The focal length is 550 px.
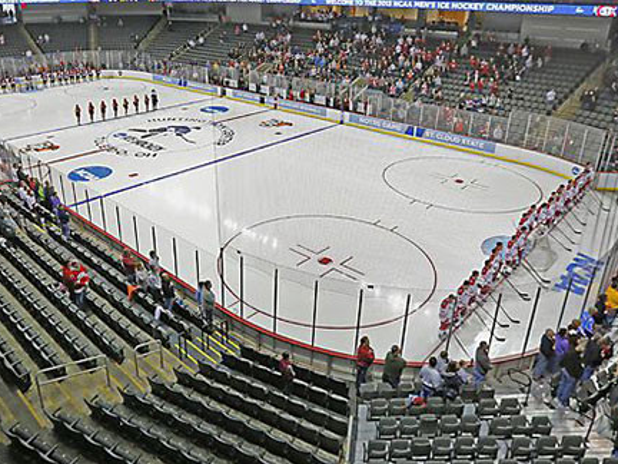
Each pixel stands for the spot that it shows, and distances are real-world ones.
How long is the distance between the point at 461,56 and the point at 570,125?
13.6 ft

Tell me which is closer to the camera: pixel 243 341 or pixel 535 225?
pixel 243 341

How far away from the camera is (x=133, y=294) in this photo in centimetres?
1088

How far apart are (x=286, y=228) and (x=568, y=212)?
749 centimetres

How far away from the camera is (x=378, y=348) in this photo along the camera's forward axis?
1080 cm

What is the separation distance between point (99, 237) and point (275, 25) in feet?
67.1

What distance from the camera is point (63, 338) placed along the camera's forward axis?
8.68m

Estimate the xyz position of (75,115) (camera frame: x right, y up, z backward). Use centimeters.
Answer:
(-1329, 662, -2999)

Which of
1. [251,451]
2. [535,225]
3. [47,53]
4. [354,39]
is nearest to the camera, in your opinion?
[251,451]

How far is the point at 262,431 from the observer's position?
695cm

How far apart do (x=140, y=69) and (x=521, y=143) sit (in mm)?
29982

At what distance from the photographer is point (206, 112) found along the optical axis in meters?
32.0

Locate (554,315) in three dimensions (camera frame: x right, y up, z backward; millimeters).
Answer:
(4767, -1650, -11308)

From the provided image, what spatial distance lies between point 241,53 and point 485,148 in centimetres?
1709

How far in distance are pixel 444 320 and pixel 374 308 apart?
161cm

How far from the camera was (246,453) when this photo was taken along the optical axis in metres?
6.50

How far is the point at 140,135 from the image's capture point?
87.3ft

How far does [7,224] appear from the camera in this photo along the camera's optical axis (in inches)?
490

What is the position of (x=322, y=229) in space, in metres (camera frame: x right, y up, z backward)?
(0.35, 0.06, -16.02)

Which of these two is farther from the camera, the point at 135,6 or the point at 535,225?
the point at 135,6

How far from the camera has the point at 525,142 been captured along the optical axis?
23.4 meters

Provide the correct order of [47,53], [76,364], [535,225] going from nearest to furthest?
[76,364], [535,225], [47,53]

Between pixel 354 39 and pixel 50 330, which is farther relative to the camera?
pixel 354 39
